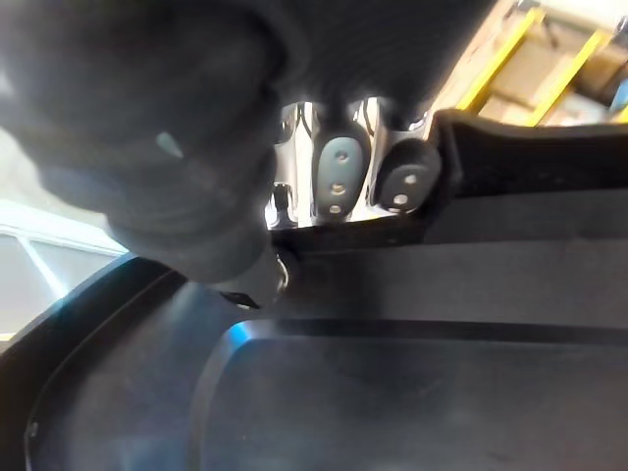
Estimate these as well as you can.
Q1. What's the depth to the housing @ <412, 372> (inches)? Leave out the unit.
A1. 4.8

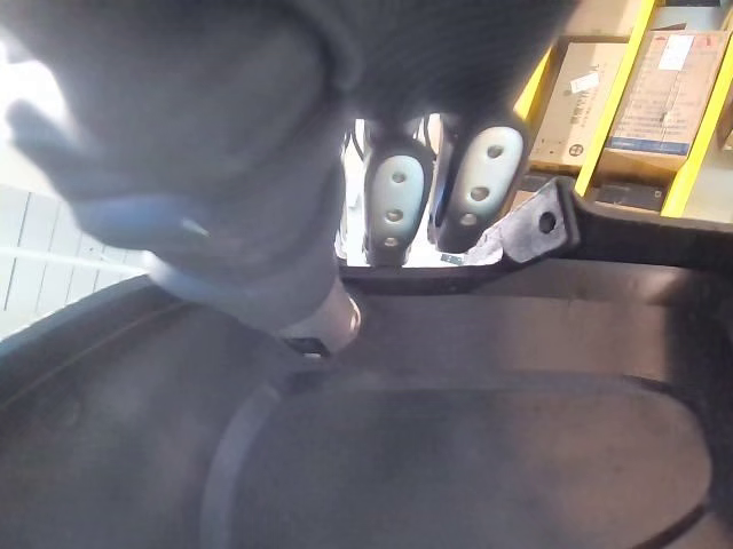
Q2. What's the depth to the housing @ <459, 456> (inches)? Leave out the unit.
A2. 3.3

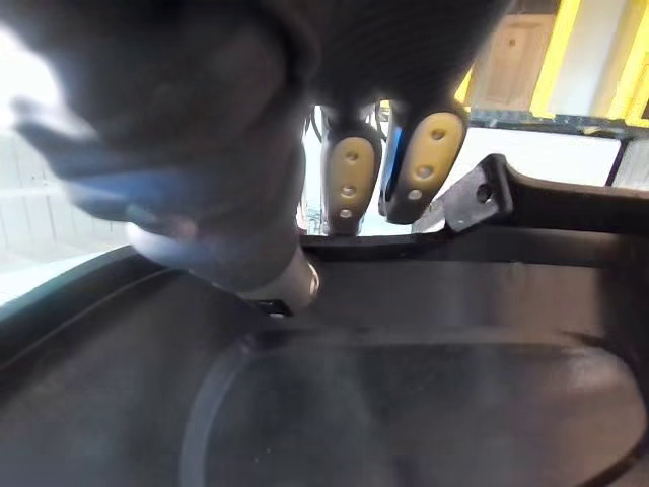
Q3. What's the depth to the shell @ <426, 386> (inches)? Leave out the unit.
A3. 4.7

